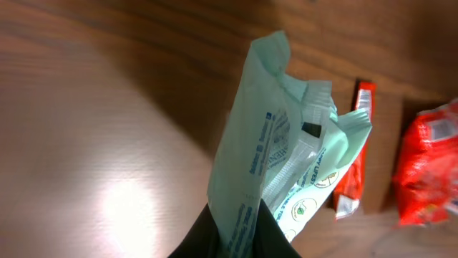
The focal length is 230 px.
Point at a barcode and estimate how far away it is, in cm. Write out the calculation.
Position in the image: (442, 130)
Edges: (440, 120), (443, 139)
Span in pixels = sqrt((443 - 440)**2 + (139 - 120)**2) = 19 px
Real span ~ 2.1 cm
Depth = focal length * real span / span in pixels = 230 * 2.1 / 19 = 25.4 cm
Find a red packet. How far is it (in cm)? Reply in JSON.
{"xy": [425, 178], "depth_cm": 27.3}
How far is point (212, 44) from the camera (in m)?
0.17
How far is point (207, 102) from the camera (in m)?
0.18
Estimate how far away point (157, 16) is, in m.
0.15
